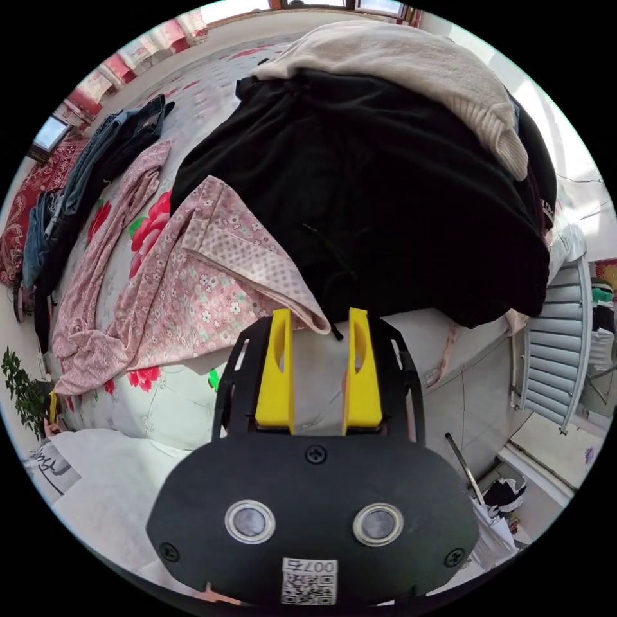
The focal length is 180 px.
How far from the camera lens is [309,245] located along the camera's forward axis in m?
0.187

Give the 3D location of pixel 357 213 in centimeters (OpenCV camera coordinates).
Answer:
(4.9, -10.5, 16.4)

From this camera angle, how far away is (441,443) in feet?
3.300

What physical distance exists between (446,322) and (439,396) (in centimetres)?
126.2

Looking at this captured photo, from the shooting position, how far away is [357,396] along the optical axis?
2.61 inches

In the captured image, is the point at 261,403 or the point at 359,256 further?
the point at 359,256

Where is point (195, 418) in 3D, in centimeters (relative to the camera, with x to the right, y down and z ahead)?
(-16.8, 15.2, 20.9)

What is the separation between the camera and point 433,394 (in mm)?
1022

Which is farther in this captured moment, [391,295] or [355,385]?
[391,295]

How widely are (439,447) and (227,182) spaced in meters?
1.910

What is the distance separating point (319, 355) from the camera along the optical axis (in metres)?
0.200

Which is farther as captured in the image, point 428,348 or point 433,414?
point 433,414

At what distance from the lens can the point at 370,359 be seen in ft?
0.264

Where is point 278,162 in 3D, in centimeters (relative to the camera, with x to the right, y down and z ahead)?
(-4.2, -20.6, 19.1)

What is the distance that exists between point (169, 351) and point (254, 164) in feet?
0.929

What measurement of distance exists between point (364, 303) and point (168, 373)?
28.9cm

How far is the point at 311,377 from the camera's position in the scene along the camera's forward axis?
0.663 ft

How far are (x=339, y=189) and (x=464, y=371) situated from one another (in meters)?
1.559

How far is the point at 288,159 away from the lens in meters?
0.192

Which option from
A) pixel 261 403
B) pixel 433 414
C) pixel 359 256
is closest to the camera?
pixel 261 403

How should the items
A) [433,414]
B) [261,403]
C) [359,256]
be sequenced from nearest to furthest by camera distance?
[261,403], [359,256], [433,414]

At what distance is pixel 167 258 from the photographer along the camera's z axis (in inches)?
7.25

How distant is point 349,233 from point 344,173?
8.8cm
